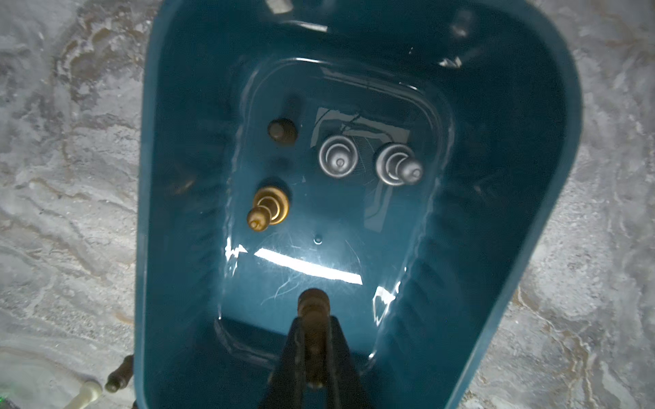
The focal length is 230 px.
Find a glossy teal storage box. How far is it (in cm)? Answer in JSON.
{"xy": [244, 73], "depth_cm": 13.6}
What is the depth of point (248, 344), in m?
0.19
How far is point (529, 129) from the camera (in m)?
0.10
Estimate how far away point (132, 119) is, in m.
0.15
